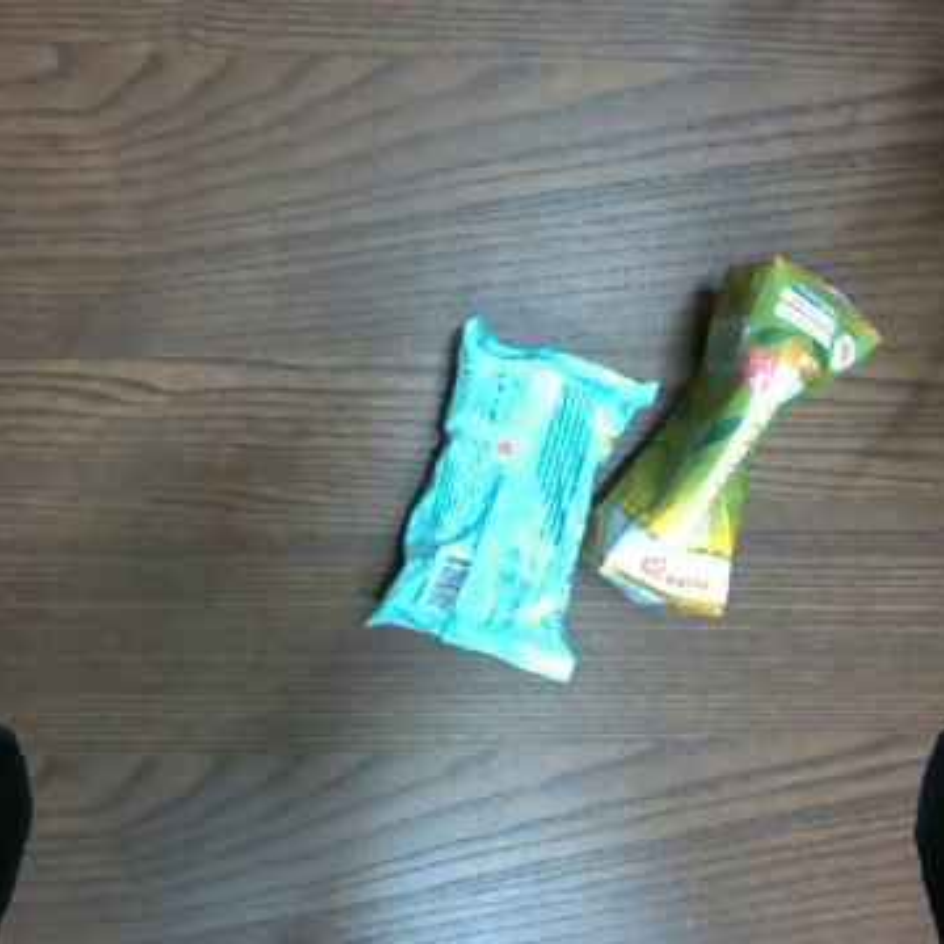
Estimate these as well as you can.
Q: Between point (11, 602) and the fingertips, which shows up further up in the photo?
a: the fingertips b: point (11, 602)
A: b
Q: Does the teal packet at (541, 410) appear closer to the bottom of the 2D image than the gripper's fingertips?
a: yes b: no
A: b
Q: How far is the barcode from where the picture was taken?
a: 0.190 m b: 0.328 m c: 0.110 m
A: b
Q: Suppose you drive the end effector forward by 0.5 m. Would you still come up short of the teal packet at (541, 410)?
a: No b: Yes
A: a
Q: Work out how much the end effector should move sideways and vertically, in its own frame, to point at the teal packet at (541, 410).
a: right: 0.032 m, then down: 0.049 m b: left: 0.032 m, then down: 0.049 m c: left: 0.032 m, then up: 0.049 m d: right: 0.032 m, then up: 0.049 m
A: a
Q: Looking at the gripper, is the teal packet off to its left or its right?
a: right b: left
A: a
